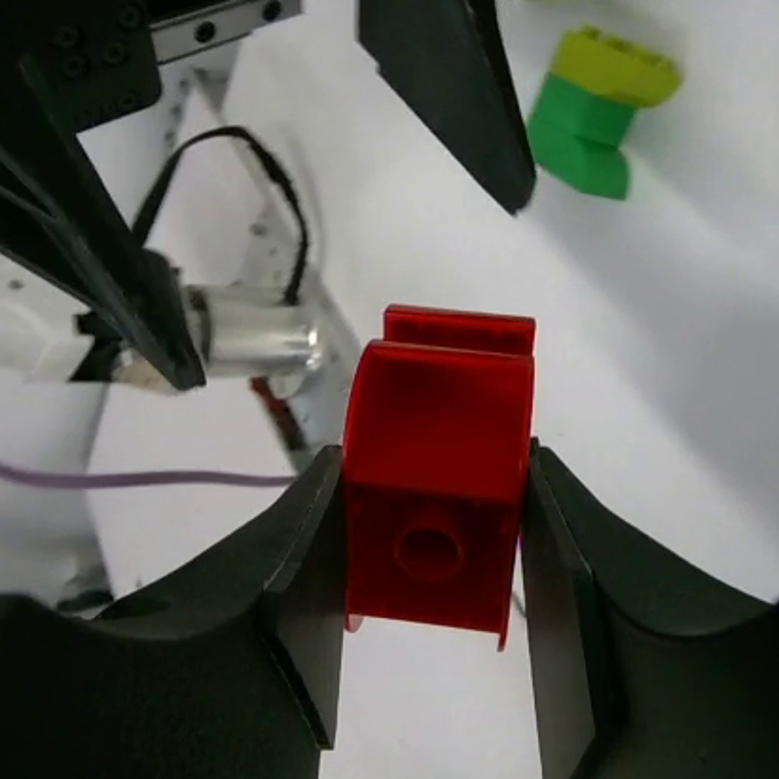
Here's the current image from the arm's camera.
With x increasing rightward in the image, would sorting the list [the green lego @ (594, 118), the red lego @ (442, 391)] by ascending x leave it unchanged?
(A) no
(B) yes
A
A laser rangefinder at the camera fires one pulse that strikes both the green lego @ (594, 118) and the red lego @ (442, 391). Does the reflection off the green lego @ (594, 118) come back later?
(A) yes
(B) no
A
If this photo were flipped upside down, would the green lego @ (594, 118) appear above the red lego @ (442, 391)?
(A) no
(B) yes
A
Poking the green lego @ (594, 118) so it moves away from the image's vertical centre line: right or left side?
(A) left
(B) right
A
If the red lego @ (442, 391) and the green lego @ (594, 118) were lined up directly in front of the lens without changing how far each is from it, which would stay fully visible, the green lego @ (594, 118) or the red lego @ (442, 391)?
(A) the red lego
(B) the green lego
A
